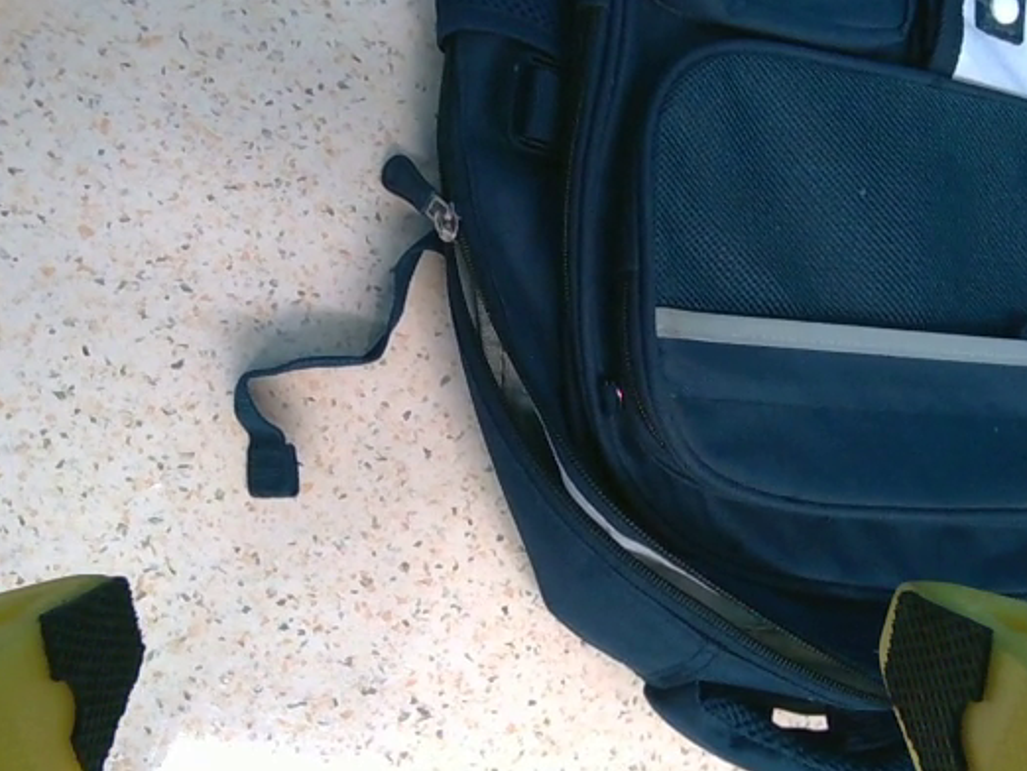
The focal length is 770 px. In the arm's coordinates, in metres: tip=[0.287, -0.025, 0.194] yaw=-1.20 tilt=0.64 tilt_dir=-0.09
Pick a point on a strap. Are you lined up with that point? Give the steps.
Strap: pixel (272, 457)
Going straight down, the gripper lands at: (342, 483)
Error right in the picture ~ -0.025 m
Error up in the picture ~ 0.010 m
Picture right, in the arm's axes = (cos(yaw), sin(yaw)) = (cos(-1.20), sin(-1.20)) = (0.362, -0.932)
Picture up, in the arm's axes = (-sin(yaw), cos(yaw)) = (0.932, 0.362)
Move = error right * picture right + error up * picture up = -0.025 * (0.362, -0.932) + 0.010 * (0.932, 0.362) = (0.000, 0.027) m
Target = tip + move = (0.287, -0.025) + (0.000, 0.027) = (0.287, 0.002) m
Length of the move = sqrt(0.000**2 + 0.027**2) = 0.027 m
Lined up (within 0.02 m)? 0.027 >= 0.02, so no
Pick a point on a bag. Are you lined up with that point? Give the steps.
Bag: pixel (776, 211)
Going straight down, the gripper lands at: (342, 483)
Error right in the picture ~ 0.137 m
Error up in the picture ~ 0.093 m
Picture right, in the arm's axes = (cos(yaw), sin(yaw)) = (cos(-1.20), sin(-1.20)) = (0.362, -0.932)
Picture up, in the arm's axes = (-sin(yaw), cos(yaw)) = (0.932, 0.362)
Move = error right * picture right + error up * picture up = 0.137 * (0.362, -0.932) + 0.093 * (0.932, 0.362) = (0.136, -0.094) m
Target = tip + move = (0.287, -0.025) + (0.136, -0.094) = (0.423, -0.119) m
Length of the move = sqrt(0.136**2 + (-0.094)**2) = 0.165 m
Lined up (within 0.02 m)? 0.165 >= 0.02, so no
